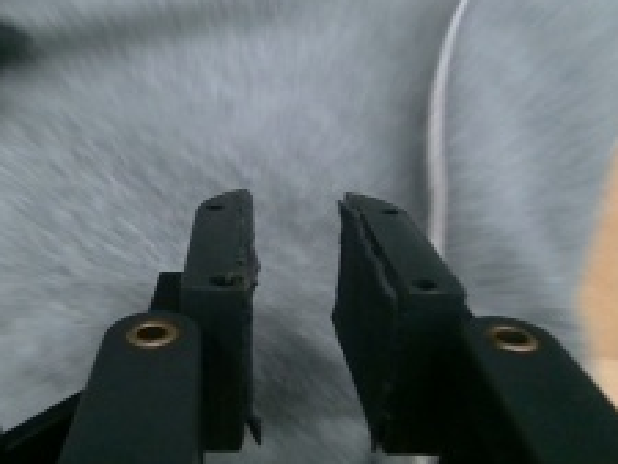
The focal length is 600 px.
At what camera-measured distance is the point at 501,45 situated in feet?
0.68

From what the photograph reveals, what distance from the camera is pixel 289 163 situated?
16.7cm

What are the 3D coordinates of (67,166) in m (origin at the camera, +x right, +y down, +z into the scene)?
(-0.063, -0.017, 0.150)

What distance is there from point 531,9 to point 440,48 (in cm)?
4.5

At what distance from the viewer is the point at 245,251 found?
0.283ft

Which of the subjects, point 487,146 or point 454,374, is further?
point 487,146

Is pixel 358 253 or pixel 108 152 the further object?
pixel 108 152

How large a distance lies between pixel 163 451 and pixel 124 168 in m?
0.12

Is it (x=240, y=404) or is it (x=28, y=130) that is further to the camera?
(x=28, y=130)

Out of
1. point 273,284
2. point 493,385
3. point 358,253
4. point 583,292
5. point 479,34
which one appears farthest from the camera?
point 479,34

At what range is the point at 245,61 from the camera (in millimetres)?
182

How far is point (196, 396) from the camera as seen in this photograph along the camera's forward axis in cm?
5.9

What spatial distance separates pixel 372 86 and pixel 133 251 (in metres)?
0.09

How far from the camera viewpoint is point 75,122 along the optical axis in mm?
157

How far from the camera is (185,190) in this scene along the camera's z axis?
15.7cm

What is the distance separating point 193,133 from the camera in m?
0.16

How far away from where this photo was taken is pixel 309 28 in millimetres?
195

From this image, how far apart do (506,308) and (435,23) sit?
10.8cm

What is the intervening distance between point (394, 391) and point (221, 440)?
0.02 meters

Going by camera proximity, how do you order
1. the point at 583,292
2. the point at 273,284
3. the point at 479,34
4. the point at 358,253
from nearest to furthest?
the point at 358,253 < the point at 273,284 < the point at 583,292 < the point at 479,34

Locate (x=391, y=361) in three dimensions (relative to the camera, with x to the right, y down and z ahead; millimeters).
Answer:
(10, 16, 78)

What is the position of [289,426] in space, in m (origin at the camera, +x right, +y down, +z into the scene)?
(-0.005, 0.043, 0.133)

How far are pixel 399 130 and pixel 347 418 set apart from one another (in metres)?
0.09
